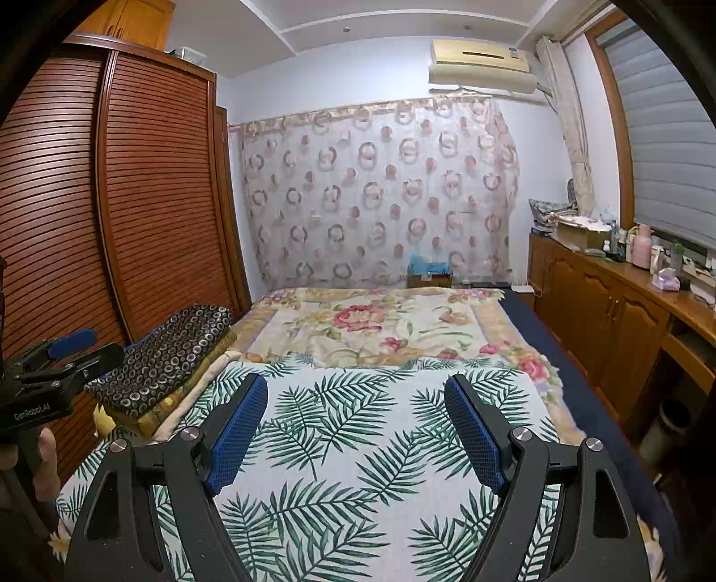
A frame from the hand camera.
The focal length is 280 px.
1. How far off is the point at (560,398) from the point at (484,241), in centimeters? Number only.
163.7
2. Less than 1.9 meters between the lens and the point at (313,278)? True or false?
False
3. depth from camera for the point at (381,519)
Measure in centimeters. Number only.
21.2
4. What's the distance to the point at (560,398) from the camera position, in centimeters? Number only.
63.9
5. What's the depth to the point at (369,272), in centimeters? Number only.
229.0
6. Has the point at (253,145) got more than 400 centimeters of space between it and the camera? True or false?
False
